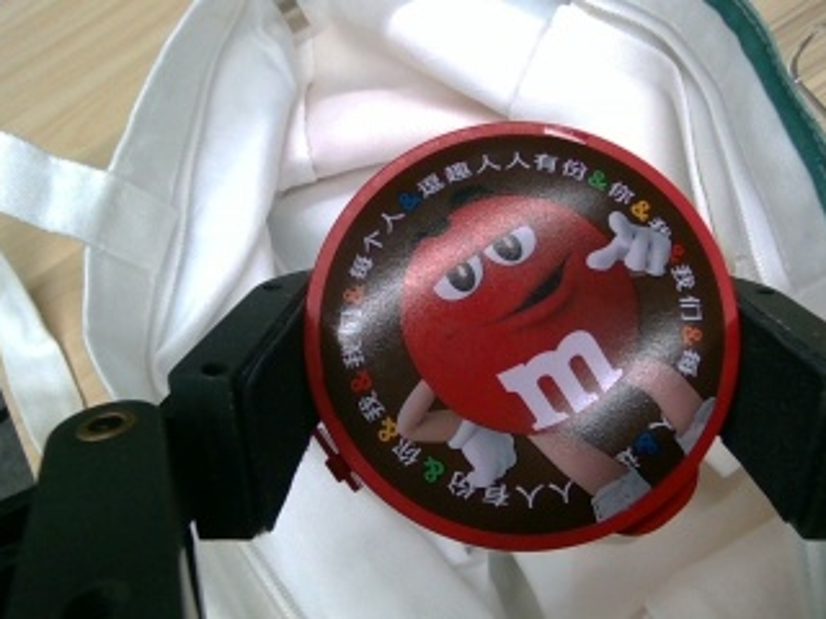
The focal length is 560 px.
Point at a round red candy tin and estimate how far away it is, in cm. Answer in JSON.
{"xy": [522, 346], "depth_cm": 7.1}
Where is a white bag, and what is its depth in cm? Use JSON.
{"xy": [274, 114], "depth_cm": 22.6}
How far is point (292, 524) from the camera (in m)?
0.178
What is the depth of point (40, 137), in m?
0.296
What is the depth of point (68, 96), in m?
0.299
